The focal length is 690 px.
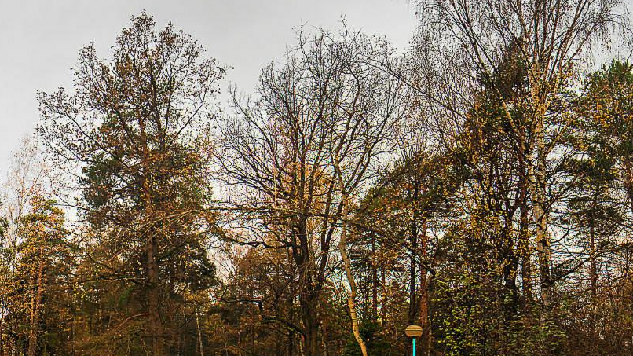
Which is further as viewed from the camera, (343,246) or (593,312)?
(343,246)

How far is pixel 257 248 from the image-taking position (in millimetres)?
28980

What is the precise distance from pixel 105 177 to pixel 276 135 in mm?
6675

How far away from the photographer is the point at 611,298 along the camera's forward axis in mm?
14112

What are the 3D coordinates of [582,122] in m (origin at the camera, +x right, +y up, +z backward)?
(5.20, 1.10, -14.19)

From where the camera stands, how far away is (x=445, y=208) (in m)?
16.5

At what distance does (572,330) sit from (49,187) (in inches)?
741

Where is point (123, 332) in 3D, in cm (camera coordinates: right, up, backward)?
(-789, -629, -2808)

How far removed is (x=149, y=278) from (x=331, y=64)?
33.1 feet

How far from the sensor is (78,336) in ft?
135

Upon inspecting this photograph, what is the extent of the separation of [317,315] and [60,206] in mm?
10262

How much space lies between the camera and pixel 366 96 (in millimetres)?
24381

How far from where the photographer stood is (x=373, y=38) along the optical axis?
24.1 meters

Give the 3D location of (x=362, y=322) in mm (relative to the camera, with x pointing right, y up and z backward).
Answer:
(1745, -5635, -27824)

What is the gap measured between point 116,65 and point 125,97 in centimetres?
125

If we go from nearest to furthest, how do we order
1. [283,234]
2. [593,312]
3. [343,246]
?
[593,312], [343,246], [283,234]

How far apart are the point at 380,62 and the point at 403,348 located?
44.2 feet

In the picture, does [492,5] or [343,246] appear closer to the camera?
[492,5]

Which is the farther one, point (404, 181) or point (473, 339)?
point (404, 181)

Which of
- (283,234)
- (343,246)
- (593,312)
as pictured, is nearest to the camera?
(593,312)

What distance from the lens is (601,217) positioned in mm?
16608

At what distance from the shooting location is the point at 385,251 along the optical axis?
17572mm

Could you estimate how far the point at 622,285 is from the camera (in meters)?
14.7
